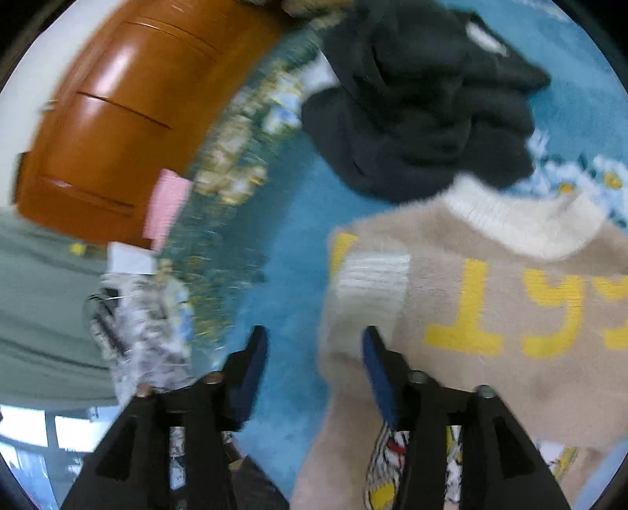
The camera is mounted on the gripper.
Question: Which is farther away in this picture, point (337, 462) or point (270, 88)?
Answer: The farther one is point (270, 88).

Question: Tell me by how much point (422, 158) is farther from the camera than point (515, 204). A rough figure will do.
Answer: Estimated 0.07 meters.

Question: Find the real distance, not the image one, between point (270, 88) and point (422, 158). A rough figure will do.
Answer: roughly 0.47 meters

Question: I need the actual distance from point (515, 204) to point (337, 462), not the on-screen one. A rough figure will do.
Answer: It's about 0.30 meters.

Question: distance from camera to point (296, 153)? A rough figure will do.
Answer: It's 0.36 meters away.

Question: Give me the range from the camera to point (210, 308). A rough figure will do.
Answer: Somewhere near 0.39 meters.

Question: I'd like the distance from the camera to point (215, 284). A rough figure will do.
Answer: Somewhere near 0.39 meters.

